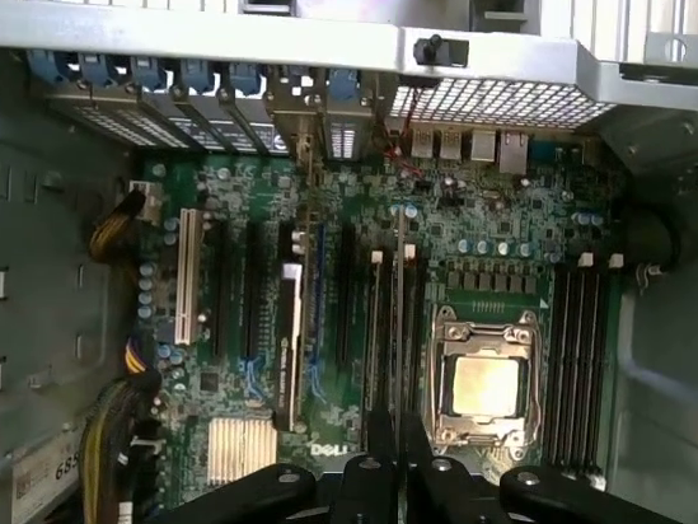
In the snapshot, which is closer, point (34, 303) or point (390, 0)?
point (34, 303)

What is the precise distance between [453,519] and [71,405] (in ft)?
0.821

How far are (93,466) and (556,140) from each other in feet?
1.053

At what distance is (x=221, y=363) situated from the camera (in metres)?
0.330

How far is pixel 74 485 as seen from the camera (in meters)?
0.275

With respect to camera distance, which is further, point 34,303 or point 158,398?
point 158,398

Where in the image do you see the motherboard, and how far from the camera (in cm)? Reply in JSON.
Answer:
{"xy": [485, 211], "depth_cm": 33.2}

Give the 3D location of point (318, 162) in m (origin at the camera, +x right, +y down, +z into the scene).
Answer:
(-0.017, -0.056, 0.283)

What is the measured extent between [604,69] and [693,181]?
11.9 cm

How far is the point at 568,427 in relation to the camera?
334 millimetres

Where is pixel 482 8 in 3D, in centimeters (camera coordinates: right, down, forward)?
(8.8, -16.7, 33.0)

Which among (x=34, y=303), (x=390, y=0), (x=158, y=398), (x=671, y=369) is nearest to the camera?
(x=34, y=303)

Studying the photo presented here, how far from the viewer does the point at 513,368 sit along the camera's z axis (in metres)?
0.327

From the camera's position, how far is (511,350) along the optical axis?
1.075ft

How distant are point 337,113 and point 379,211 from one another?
0.117 metres

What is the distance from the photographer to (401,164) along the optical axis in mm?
330

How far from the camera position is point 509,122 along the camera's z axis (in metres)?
0.290

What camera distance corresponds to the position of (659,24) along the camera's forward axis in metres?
0.355
